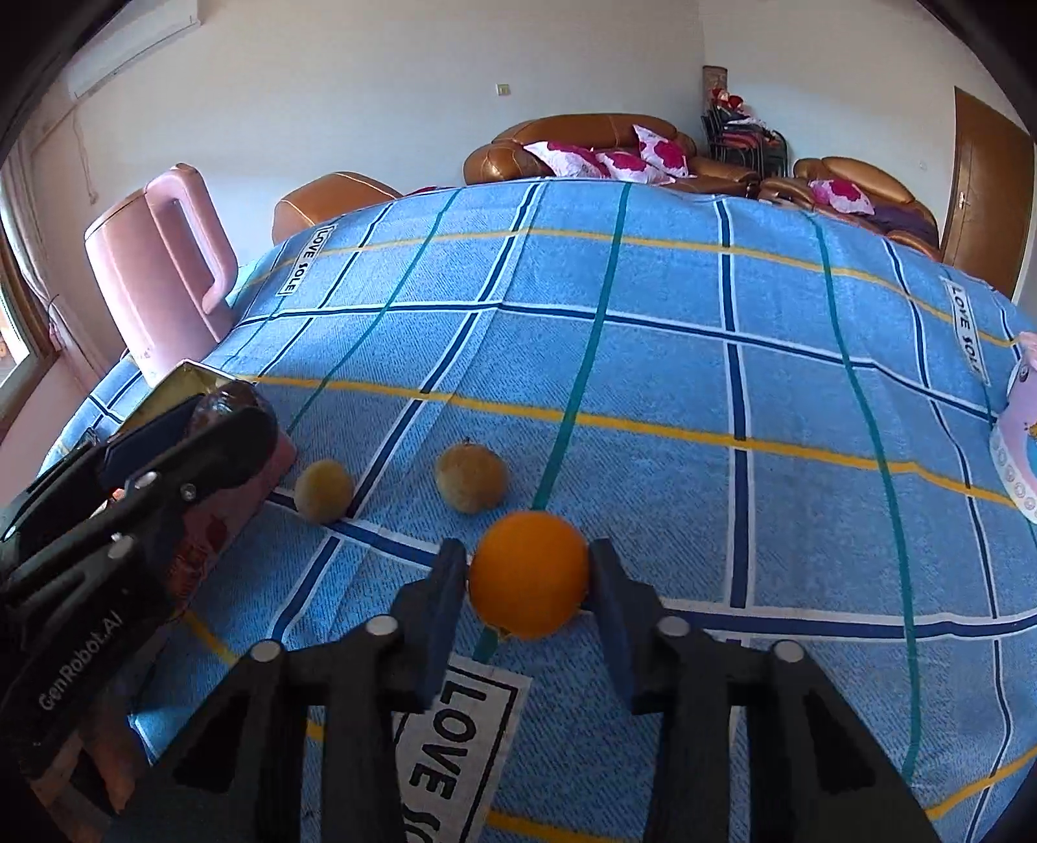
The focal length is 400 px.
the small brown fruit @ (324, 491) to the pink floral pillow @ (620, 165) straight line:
2.469 m
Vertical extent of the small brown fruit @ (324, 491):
0.018 m
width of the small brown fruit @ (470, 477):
0.028 m
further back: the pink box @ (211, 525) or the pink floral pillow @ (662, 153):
the pink floral pillow
